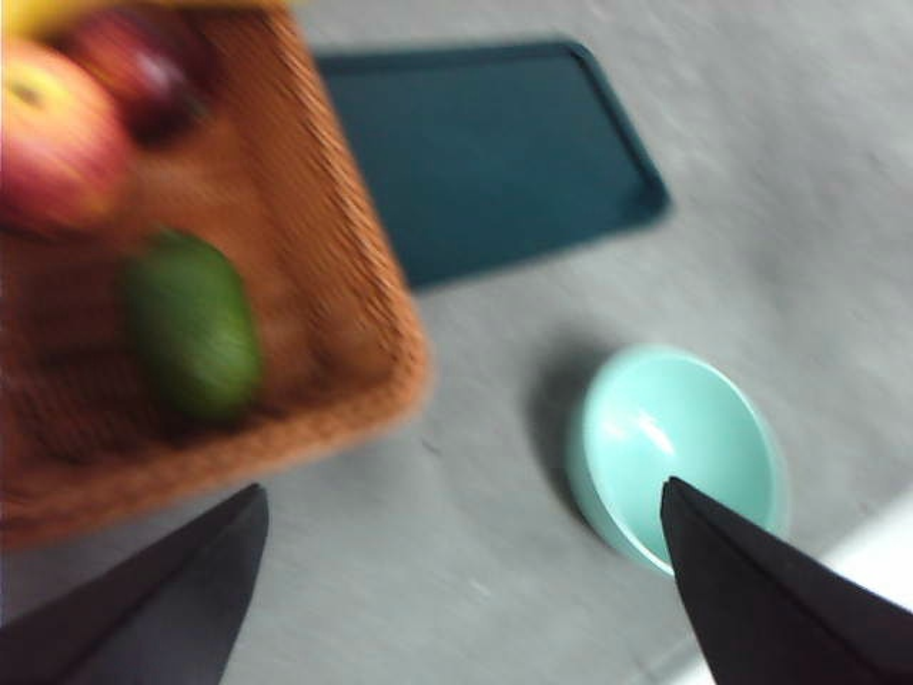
Q: Before I go further, how long is the avocado at pixel (194, 326)? Report lengths in centimetres. Tell me briefly.
A: close to 8.7 cm
Q: Looking at this photo, what's the depth of the teal bowl at pixel (678, 450)? Report lengths in centimetres. Tell me briefly.
A: Somewhere near 40.4 cm.
Q: What is the distance between the camera and the wicker basket at pixel (357, 286)? Report lengths in centimetres. Answer in a sentence.
A: The depth is 31.6 cm.
